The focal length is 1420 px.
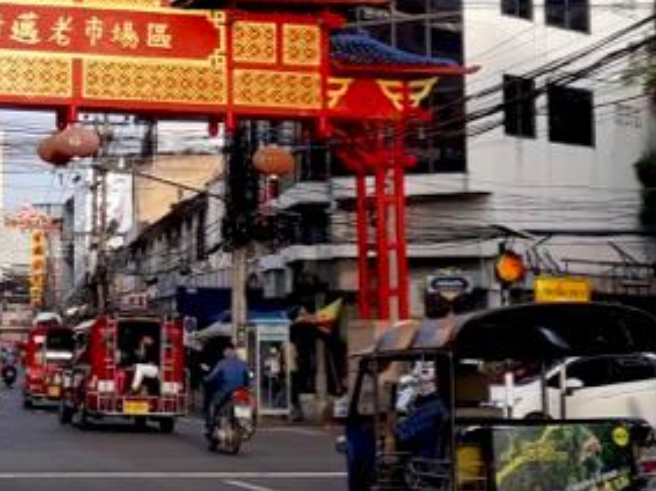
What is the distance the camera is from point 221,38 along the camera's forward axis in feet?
86.6

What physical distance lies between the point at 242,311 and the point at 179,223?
29032 millimetres

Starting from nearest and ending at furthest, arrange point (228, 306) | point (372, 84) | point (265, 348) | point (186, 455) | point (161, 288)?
point (186, 455) < point (372, 84) < point (265, 348) < point (228, 306) < point (161, 288)

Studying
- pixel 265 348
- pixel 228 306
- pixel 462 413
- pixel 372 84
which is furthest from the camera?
pixel 228 306

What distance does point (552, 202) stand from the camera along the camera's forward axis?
37648mm

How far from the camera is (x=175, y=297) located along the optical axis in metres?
47.3

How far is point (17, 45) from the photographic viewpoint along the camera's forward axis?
2479cm

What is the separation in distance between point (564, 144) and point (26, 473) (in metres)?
22.9

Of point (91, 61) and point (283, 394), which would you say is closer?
point (91, 61)

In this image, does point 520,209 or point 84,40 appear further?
point 520,209

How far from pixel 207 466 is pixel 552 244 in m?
19.0

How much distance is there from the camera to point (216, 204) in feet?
173

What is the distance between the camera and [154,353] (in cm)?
3024

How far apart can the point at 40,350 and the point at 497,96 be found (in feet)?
56.3

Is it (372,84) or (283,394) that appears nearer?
(372,84)

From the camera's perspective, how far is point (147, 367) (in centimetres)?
2881

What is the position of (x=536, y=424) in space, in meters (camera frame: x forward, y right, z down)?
(8.53, 1.20, 1.04)

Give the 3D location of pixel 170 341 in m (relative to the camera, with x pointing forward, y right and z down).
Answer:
(30.15, -3.35, 2.04)

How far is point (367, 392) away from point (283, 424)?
2445 cm

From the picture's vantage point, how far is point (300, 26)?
89.0 feet

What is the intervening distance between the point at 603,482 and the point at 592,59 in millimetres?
32186

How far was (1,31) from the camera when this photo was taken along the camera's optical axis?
81.2ft

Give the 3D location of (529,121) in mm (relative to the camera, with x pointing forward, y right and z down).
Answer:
(37436, 5161, -3214)
